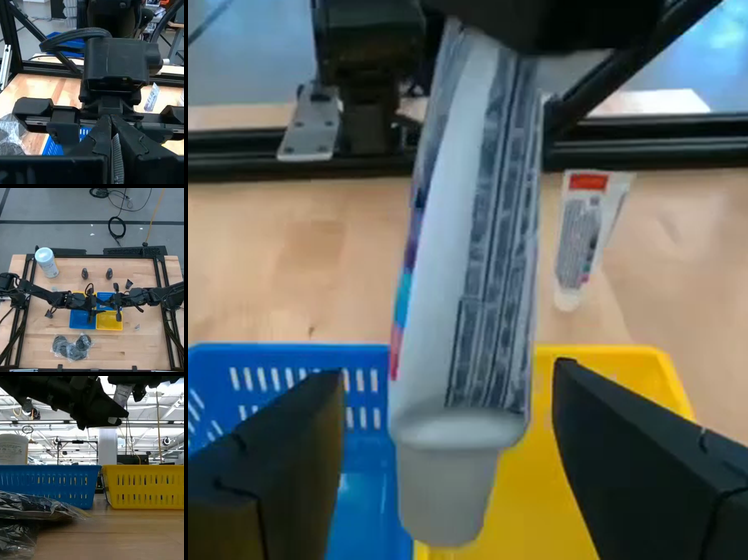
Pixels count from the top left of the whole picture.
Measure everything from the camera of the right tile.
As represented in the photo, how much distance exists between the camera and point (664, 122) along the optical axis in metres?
0.532

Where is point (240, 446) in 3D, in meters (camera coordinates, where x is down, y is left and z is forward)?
(0.022, 0.030, 0.067)

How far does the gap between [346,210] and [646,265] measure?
234 millimetres

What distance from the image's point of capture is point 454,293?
0.220 ft

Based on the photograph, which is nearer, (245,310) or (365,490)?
(365,490)

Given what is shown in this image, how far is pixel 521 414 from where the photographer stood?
75mm

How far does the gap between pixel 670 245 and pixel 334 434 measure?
374 millimetres

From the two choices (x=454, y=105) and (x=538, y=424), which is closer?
(x=454, y=105)

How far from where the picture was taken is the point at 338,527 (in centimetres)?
24.2

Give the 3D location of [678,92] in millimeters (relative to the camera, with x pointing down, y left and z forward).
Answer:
(-212, -234, 644)

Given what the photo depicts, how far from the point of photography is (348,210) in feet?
1.446

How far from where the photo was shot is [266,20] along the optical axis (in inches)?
141.47

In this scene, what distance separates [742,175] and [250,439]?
1.700 ft

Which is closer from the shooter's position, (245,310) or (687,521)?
(687,521)

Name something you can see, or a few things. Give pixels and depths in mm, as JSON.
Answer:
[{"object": "white tube", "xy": [466, 298], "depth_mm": 67}]

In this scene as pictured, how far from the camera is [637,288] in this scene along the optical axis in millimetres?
381

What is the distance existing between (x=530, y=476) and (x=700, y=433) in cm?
20.4

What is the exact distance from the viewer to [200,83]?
274.4 centimetres
